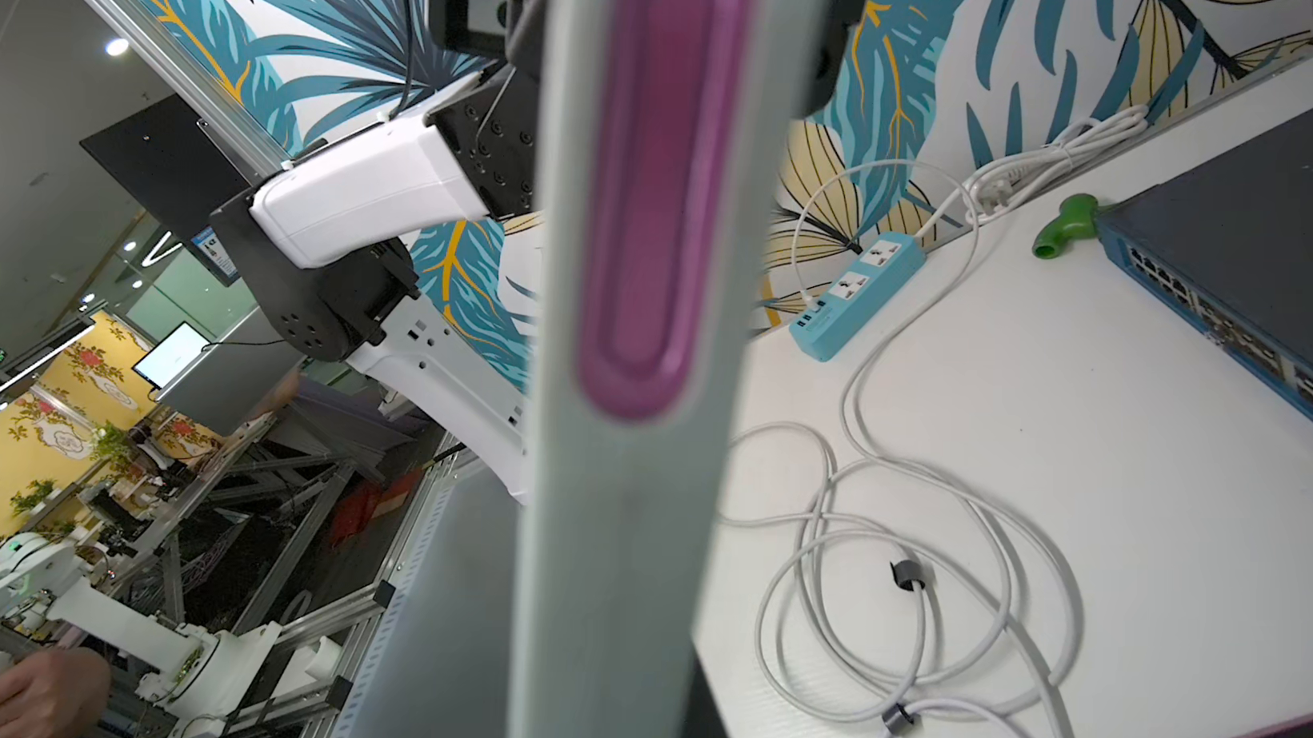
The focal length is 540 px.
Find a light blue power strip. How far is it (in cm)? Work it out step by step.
Position in the image: (889, 261)
Edge pixels: (802, 349), (913, 238)
Size in pixels = √((913 - 802)² + (349 - 238)²) = 157 px
Real size ≈ 16.4 cm
Distance from the camera = focal length × real size / size in pixels = 540 × 16.4 / 157 = 56.4 cm
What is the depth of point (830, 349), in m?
0.584
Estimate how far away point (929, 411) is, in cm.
46.4
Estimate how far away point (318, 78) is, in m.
0.656
